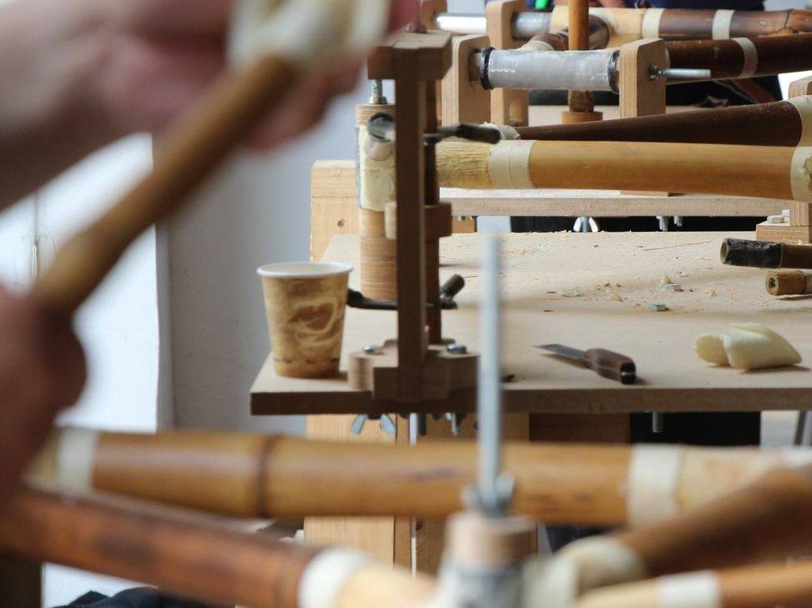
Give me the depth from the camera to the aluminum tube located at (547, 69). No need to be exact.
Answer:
2.5 m from the camera.
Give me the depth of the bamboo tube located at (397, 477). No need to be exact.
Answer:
1.3 m from the camera.
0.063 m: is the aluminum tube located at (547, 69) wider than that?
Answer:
no
